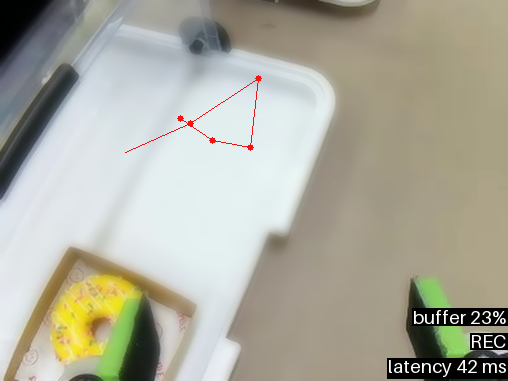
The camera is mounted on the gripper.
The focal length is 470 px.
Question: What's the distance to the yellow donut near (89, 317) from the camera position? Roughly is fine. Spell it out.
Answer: Three hundred sixty-three millimetres

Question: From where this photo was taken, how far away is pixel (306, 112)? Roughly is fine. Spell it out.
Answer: Four hundred sixty-five millimetres

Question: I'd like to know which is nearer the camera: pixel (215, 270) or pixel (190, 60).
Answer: Pixel (215, 270)

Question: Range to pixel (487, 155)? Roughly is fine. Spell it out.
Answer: Four hundred forty-five millimetres

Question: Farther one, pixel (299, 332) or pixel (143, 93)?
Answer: Pixel (143, 93)

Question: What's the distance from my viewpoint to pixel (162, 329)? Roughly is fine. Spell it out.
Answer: Three hundred seventy-eight millimetres

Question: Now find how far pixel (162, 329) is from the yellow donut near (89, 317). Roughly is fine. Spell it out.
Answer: Sixty-two millimetres

